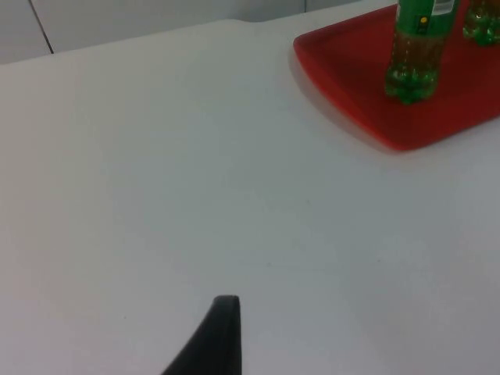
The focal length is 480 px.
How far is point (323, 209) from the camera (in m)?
0.493
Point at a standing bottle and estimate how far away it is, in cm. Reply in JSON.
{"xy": [414, 55], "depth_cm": 53.4}
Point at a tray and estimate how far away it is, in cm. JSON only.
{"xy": [351, 87], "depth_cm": 60.8}
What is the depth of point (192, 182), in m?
0.526
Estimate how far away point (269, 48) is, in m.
0.687
